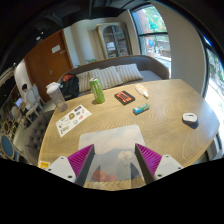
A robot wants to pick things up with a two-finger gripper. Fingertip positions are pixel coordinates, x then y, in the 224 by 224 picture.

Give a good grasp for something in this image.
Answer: [[137, 93], [147, 90]]

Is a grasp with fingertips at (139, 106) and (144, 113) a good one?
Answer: Yes

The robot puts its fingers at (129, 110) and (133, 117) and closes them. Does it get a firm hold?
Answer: No

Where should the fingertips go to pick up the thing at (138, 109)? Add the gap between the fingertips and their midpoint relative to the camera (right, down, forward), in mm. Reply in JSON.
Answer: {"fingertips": [[135, 106], [144, 115]], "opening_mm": 71, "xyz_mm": [134, -4, 410]}

